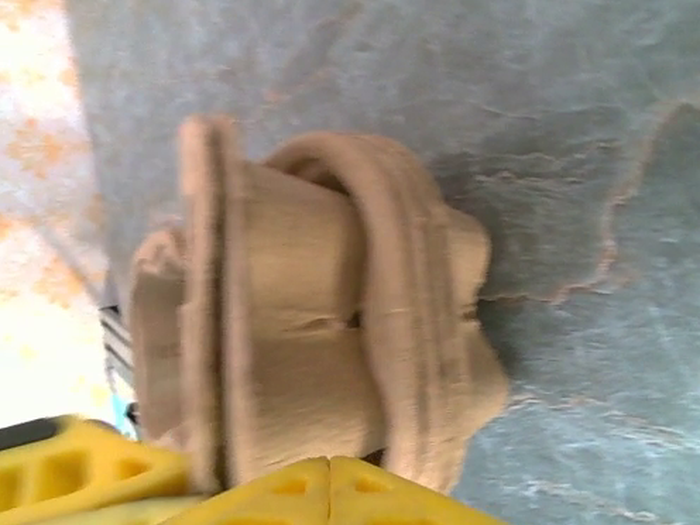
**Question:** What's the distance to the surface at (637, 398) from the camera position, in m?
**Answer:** I'd estimate 0.143m.

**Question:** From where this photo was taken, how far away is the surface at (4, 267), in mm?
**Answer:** I'd estimate 549mm.

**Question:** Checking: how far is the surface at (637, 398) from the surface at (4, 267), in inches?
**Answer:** About 23.2in apart.

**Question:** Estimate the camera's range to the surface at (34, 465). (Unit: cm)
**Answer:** Estimated at 10.8cm.

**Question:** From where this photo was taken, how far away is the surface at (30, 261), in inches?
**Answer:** It's about 22.1in away.

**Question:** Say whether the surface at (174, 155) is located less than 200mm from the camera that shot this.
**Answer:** No.

